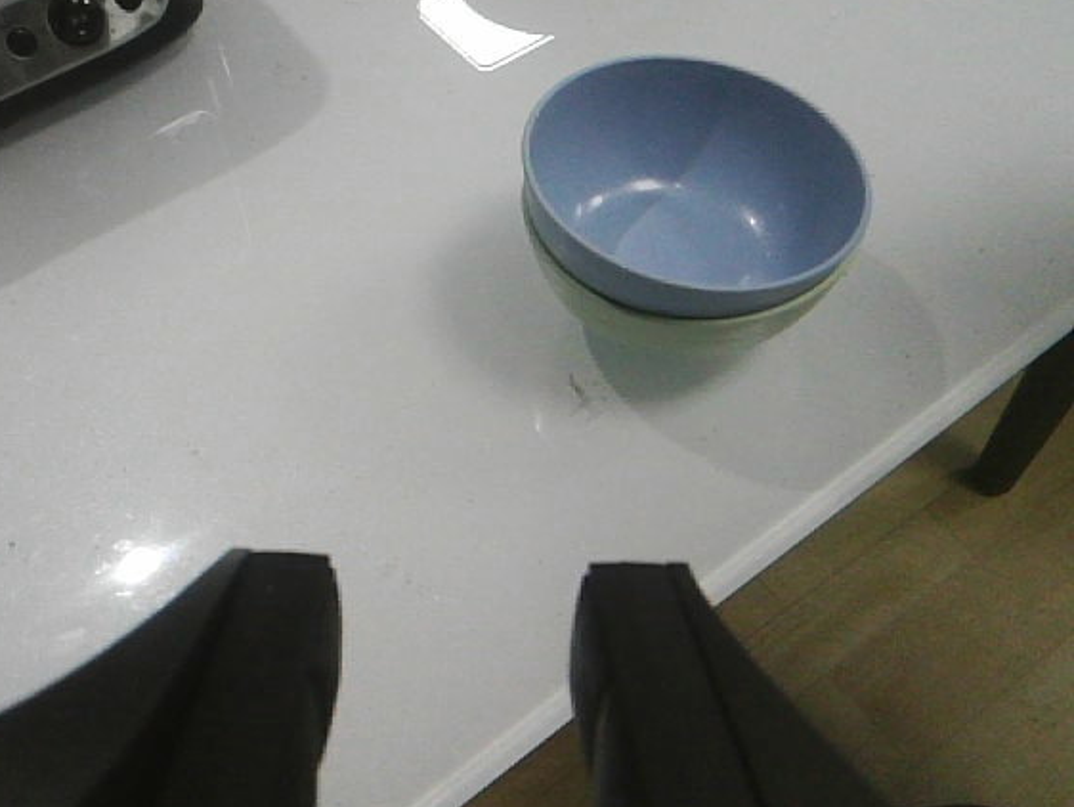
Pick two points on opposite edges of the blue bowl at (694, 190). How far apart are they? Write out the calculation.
Actual size ≈ 13.1 cm
Opposite edges: (526, 187), (868, 187)
Apparent size = 868 - 526 = 342 px
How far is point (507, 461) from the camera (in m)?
0.38
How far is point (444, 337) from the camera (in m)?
0.41
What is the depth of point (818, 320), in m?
0.40
